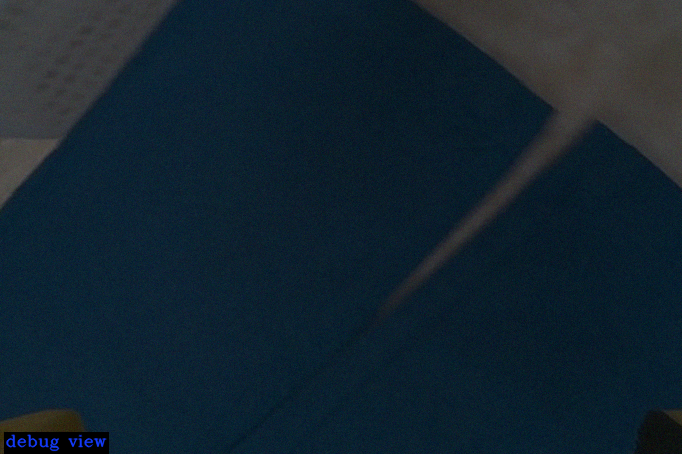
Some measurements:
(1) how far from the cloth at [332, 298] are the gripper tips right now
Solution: 0.183m.
